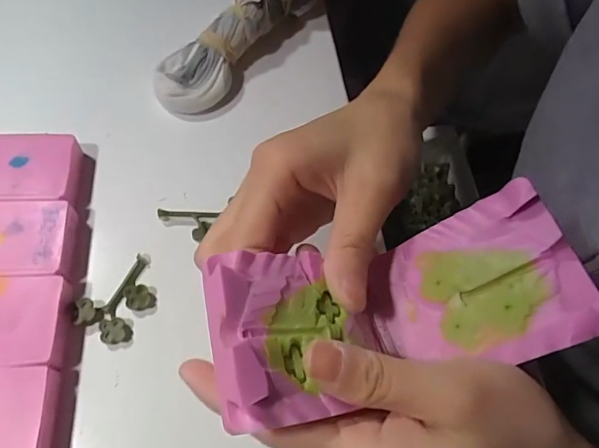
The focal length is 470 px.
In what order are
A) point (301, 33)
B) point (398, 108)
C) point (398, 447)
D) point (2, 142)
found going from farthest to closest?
point (301, 33)
point (2, 142)
point (398, 108)
point (398, 447)

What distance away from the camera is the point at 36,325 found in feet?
0.737

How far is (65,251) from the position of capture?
249 mm

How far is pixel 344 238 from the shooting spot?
18.4cm

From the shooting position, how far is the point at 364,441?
6.10 inches

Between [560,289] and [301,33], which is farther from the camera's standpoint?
[301,33]

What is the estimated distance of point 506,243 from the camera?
17.8cm

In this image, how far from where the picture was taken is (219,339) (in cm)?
14.8

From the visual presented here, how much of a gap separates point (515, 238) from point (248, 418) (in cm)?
11.4

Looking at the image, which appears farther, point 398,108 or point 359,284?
point 398,108

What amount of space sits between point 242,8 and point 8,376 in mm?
253

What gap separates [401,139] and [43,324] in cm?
18.9

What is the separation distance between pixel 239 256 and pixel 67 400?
13.4 centimetres

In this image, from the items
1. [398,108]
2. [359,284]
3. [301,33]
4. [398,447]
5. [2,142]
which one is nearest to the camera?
[398,447]

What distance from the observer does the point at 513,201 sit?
175 mm

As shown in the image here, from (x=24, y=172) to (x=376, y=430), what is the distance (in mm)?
231

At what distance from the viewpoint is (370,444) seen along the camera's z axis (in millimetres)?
154

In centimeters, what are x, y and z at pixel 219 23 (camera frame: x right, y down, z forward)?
(-5.2, -13.0, 30.7)

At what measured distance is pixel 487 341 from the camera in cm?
17.5

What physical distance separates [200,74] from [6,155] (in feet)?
0.411

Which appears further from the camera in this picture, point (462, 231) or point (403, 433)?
point (462, 231)

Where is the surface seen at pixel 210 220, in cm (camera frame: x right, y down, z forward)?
(-5.2, -0.2, 27.5)

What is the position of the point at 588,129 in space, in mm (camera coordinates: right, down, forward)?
(132, -43, 221)
